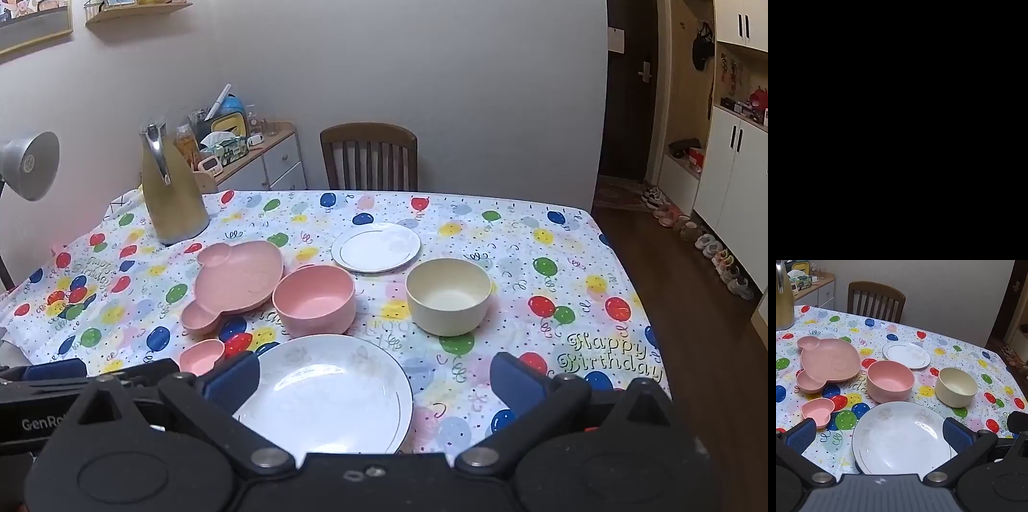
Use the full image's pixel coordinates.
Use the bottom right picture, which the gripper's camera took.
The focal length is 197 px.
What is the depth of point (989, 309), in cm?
129.9
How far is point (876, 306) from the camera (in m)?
1.420
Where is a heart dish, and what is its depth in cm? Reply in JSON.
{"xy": [818, 411], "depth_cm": 39.7}
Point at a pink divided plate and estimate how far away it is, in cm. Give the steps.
Position in the image: (830, 364)
Endpoints: (801, 364), (859, 365)
Size in the image = sqrt((859 - 801)^2 + (365 - 364)^2) = 58 px
Actual size ≈ 15.4 cm
Distance = focal length * actual size / size in the image = 197 * 15.4 / 58 = 52.3 cm
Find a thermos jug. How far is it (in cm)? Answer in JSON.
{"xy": [776, 298], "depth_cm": 57.4}
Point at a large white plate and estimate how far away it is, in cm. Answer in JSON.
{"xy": [900, 438], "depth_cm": 37.9}
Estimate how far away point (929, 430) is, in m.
0.398
